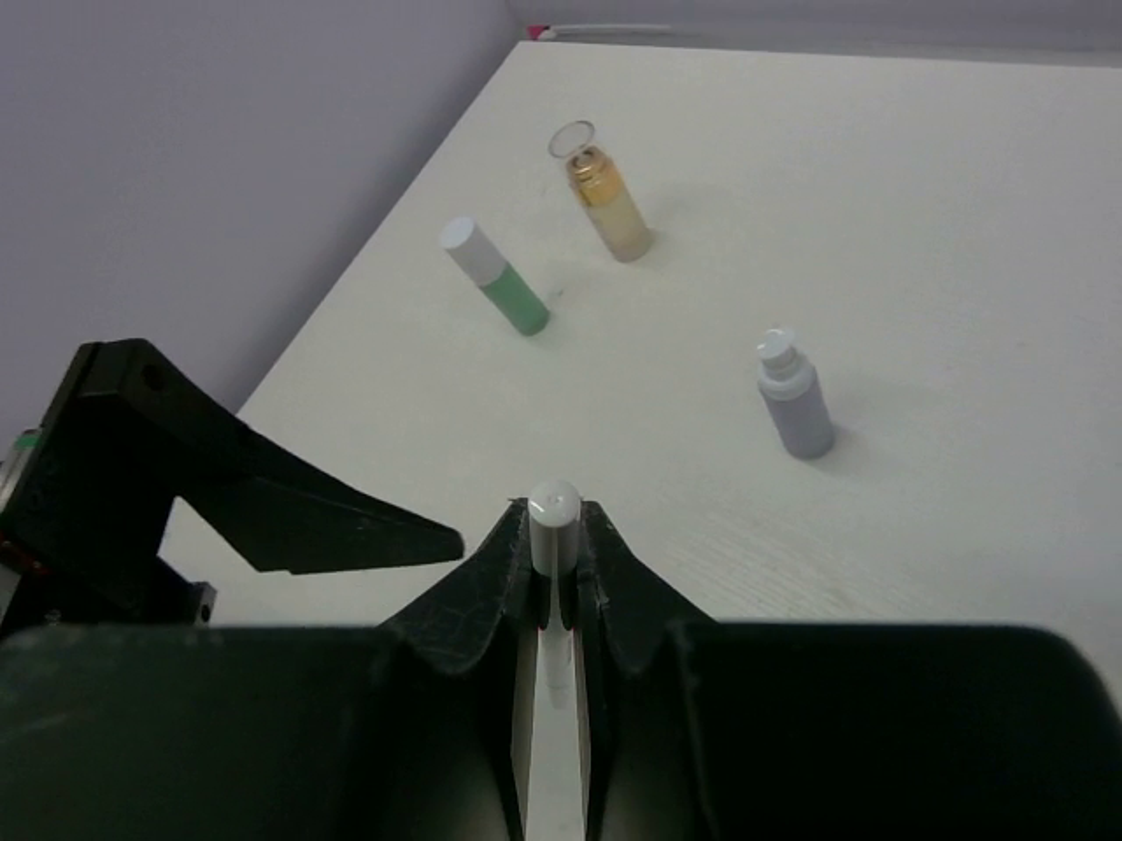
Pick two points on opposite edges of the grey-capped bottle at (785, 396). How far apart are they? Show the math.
Actual span ≈ 3.0 cm
Opposite edges: (766, 405), (819, 382)
Span in the image = √((819 - 766)² + (405 - 382)²) = 58 px
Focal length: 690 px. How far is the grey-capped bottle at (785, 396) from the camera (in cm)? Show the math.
Distance = focal length · actual span / span in the image = 690 · 3.0 / 58 = 35.7 cm
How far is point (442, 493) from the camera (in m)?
0.540
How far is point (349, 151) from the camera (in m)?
0.739
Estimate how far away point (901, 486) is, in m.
0.387
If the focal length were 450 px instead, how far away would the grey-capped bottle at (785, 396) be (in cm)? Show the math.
Distance = focal length · actual span / span in the image = 450 · 3.0 / 58 = 23.3 cm
